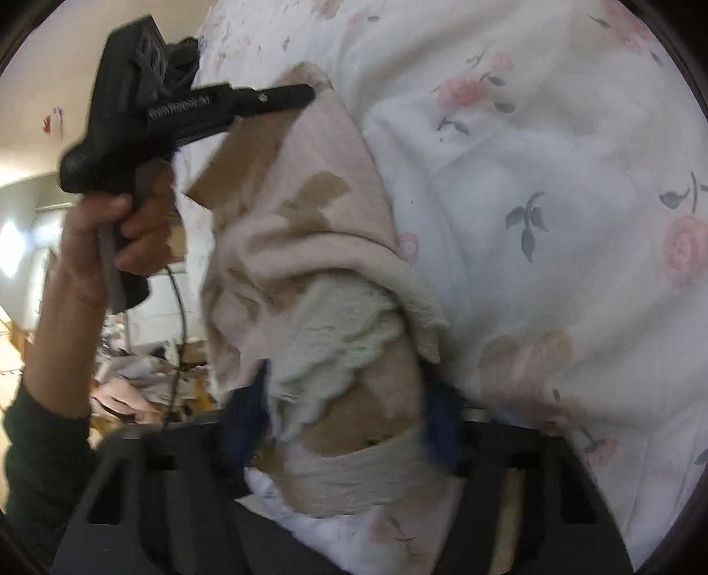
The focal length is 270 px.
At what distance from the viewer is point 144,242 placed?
14.3cm

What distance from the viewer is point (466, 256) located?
0.325 feet

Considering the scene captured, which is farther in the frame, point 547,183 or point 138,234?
point 138,234

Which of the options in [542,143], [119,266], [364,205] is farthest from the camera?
[119,266]

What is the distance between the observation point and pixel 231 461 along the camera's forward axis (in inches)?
2.60

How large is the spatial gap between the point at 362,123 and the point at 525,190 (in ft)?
0.303

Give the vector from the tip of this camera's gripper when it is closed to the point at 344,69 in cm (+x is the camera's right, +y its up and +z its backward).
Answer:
(-0.1, 18.0, -0.2)

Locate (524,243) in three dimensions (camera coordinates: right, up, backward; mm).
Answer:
(64, 18, -80)

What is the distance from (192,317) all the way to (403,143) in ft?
8.803

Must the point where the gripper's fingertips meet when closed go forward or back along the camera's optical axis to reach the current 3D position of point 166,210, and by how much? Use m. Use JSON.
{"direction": "forward", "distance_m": 0.023}

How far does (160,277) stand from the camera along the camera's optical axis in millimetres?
2279

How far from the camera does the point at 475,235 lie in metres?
0.095

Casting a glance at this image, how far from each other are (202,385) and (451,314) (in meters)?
1.660

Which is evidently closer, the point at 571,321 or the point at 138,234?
the point at 571,321

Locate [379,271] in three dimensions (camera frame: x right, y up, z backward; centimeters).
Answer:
(1.2, 0.7, -9.0)

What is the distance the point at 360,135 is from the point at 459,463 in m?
0.147

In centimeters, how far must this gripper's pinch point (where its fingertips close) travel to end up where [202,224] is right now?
36.3

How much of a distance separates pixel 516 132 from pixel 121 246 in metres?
0.223

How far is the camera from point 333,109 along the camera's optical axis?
0.127m

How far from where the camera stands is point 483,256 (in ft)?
0.307

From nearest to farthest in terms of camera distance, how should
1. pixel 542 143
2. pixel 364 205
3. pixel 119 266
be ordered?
pixel 542 143 < pixel 364 205 < pixel 119 266

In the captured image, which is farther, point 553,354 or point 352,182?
point 352,182

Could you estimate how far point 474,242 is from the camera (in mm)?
96

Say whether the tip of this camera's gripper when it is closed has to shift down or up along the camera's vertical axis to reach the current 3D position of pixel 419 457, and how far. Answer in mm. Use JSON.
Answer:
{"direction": "down", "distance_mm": 25}

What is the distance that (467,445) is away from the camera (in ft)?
0.221

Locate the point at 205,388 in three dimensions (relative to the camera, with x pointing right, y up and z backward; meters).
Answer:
(-0.827, -0.560, -1.407)
